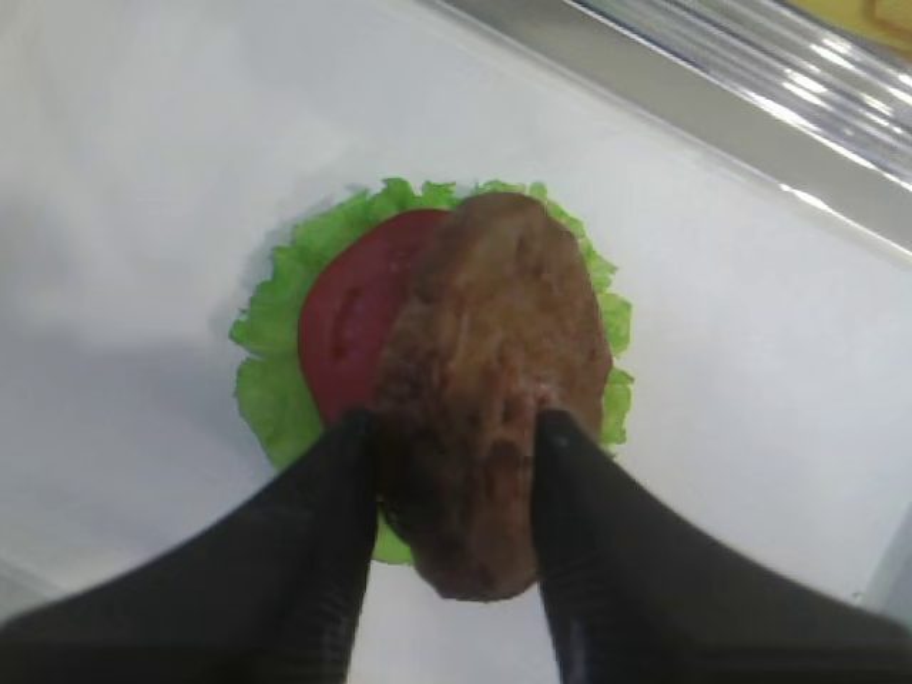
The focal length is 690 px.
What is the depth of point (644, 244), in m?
0.233
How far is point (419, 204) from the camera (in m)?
0.206
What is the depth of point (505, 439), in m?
0.127
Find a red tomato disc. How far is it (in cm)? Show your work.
Pixel: (349, 309)
Opposite edges: (316, 402), (392, 218)
Span in the image = √((392 − 316)² + (402 − 218)²) = 199 px
True span ≈ 5.9 cm
Distance = focal length × true span ÷ span in the image = 690 × 5.9 ÷ 199 = 20.5 cm
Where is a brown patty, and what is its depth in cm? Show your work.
Pixel: (495, 342)
Opposite edges: (420, 571), (557, 222)
Span in the image = √((557 − 420)² + (571 − 222)²) = 375 px
True span ≈ 7.5 cm
Distance = focal length × true span ÷ span in the image = 690 × 7.5 ÷ 375 = 13.8 cm
